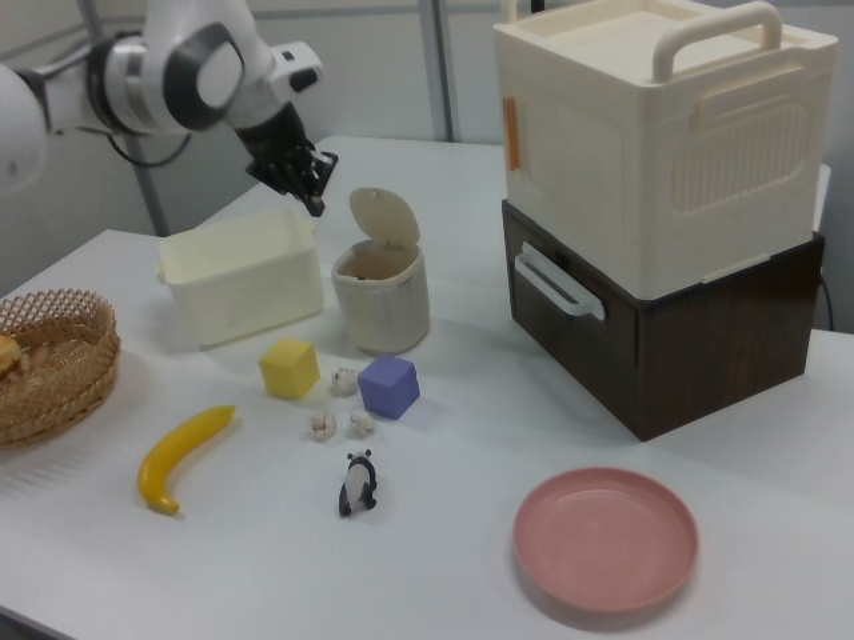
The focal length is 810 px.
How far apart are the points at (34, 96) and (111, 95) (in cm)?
16.8
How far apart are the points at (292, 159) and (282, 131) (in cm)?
5.4
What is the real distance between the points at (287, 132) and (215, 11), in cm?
16.8
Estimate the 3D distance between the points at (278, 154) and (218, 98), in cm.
15.3
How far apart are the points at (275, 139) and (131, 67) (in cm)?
19.5
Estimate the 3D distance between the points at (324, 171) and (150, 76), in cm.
25.8
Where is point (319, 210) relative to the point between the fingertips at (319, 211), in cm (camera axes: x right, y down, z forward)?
0.2, 0.0, -1.5
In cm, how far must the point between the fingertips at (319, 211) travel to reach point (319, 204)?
2.5
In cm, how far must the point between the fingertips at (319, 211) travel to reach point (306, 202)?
3.2
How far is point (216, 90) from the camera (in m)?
0.802
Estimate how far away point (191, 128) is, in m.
0.807
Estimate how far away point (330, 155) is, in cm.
99.1
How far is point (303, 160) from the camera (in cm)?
98.1
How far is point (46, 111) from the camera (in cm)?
76.8
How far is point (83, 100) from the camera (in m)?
0.811
